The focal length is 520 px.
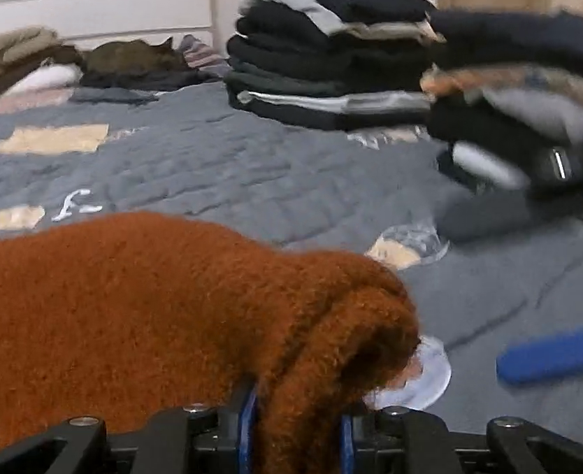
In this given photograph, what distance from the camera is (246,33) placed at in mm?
958

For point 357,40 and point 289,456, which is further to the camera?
point 357,40

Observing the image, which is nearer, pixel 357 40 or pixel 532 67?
pixel 532 67

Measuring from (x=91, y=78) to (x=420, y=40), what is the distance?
35.06 inches

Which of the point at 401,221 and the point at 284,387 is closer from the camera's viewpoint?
the point at 284,387

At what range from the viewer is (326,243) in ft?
1.373

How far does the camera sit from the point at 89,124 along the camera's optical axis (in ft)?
2.874

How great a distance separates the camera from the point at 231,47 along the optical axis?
0.980 meters

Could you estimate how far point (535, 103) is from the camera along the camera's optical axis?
0.458 meters

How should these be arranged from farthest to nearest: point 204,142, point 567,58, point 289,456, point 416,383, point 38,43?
point 38,43, point 204,142, point 567,58, point 416,383, point 289,456

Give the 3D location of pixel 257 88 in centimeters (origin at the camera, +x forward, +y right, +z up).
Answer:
(92.7, -6.2, 27.1)

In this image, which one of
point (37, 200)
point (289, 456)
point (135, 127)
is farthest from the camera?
point (135, 127)

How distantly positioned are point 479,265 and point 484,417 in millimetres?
168

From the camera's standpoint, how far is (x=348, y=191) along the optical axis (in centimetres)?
52.6

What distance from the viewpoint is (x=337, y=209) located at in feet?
1.584

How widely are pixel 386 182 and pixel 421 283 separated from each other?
222 millimetres

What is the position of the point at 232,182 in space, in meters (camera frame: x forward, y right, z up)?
(0.553, -0.063, 0.058)

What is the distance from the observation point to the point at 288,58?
2.839 feet

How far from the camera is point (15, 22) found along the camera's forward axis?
4.568 feet

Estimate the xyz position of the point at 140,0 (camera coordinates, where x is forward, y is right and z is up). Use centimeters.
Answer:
(162.2, -52.1, 81.9)

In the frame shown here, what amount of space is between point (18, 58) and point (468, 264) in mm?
1360

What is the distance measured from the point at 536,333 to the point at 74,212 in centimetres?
41.1

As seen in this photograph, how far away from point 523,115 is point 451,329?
0.940 ft
